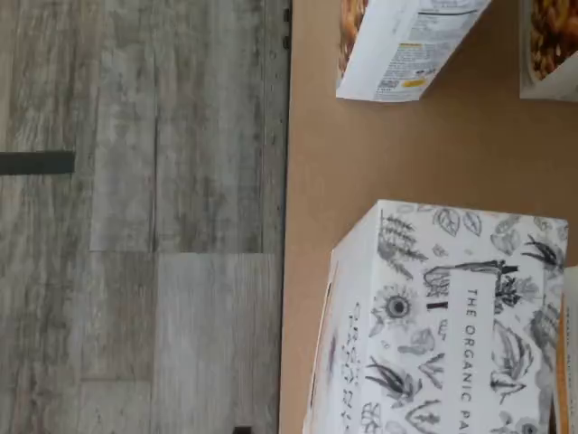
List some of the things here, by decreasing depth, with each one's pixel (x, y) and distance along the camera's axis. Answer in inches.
- white food package: [548, 29], 13.3 in
- white food package: [391, 51], 11.7 in
- white patterned box: [435, 319], 6.8 in

